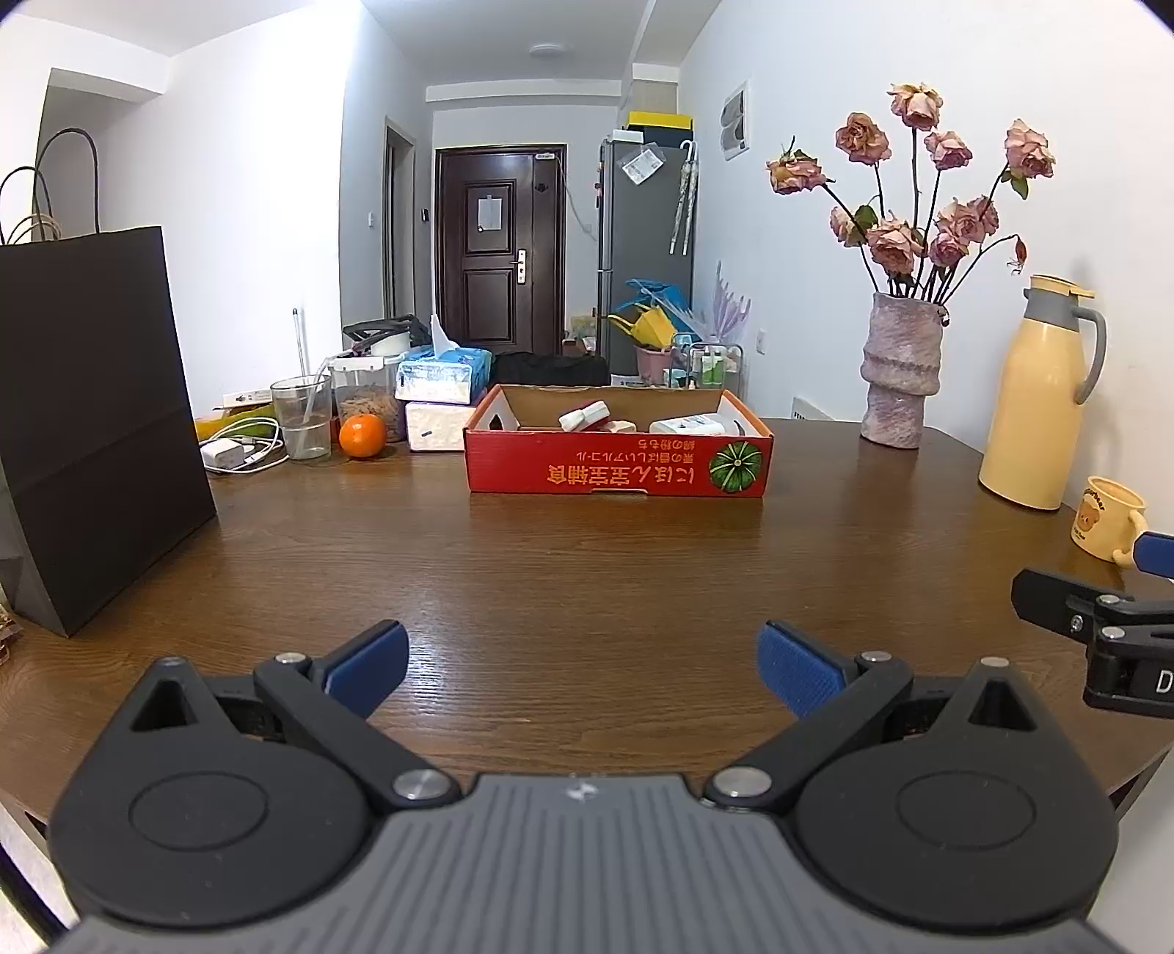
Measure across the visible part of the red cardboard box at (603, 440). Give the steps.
Real size ≈ 32.5 cm
Edge pixels: (464, 438), (772, 444)
Size in the image = √((772 - 464)² + (444 - 438)²) = 308 px
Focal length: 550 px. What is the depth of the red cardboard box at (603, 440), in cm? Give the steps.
Distance from the camera = focal length × real size / size in the image = 550 × 32.5 / 308 = 58.0 cm
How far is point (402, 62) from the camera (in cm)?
297.9
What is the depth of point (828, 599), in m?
0.405
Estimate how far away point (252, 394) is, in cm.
71.8
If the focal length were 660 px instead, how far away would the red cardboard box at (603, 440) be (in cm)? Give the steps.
Distance from the camera = focal length × real size / size in the image = 660 × 32.5 / 308 = 69.6 cm
